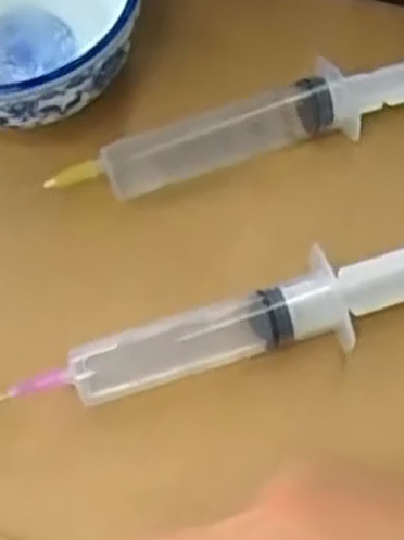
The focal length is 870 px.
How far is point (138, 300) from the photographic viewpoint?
312 millimetres

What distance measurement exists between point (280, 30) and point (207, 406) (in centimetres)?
18.4

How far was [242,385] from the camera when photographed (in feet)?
0.961

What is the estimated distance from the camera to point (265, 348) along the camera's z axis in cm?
29.4

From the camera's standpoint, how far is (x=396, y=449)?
27.8 cm

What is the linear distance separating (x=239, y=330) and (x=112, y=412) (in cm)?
5.1

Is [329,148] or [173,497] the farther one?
[329,148]

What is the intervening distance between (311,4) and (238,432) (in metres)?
0.200

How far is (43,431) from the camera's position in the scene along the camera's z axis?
0.292m

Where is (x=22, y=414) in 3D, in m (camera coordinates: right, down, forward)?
(-0.062, 0.050, 0.296)

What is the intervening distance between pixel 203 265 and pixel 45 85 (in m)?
0.083

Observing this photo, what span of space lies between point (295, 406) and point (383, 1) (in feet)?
0.617

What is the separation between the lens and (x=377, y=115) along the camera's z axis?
0.338m

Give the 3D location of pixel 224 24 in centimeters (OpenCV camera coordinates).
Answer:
(1.0, -10.5, 39.2)

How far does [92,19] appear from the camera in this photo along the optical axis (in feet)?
1.155

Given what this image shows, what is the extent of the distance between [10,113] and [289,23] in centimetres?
14.4

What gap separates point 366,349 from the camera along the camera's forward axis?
29.9 centimetres

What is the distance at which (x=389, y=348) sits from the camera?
0.984ft

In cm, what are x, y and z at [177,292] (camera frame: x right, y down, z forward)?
(-0.9, 0.9, 31.5)
